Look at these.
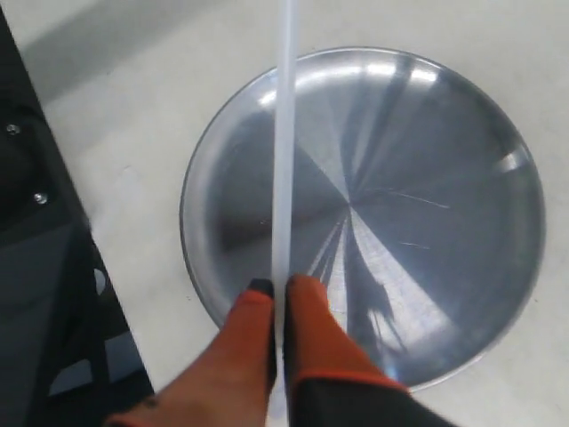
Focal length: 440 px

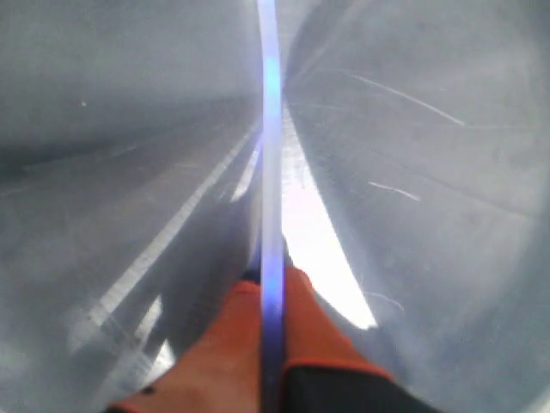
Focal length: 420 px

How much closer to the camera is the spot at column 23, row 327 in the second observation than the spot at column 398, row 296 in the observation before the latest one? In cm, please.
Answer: 17.7 cm
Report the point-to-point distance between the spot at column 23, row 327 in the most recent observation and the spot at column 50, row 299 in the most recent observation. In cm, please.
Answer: roughly 1.1 cm
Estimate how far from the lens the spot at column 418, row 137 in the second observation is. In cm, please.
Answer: roughly 15.9 cm
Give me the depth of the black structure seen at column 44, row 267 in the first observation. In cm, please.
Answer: roughly 35.7 cm
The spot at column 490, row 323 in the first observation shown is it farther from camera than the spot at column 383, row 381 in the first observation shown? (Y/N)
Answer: Y
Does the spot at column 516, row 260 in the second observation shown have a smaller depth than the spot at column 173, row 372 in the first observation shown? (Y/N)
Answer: Y
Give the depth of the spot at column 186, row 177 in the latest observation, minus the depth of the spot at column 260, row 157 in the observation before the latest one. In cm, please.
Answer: -21.0 cm
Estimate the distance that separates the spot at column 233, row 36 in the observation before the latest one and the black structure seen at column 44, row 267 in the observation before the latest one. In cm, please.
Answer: roughly 25.8 cm
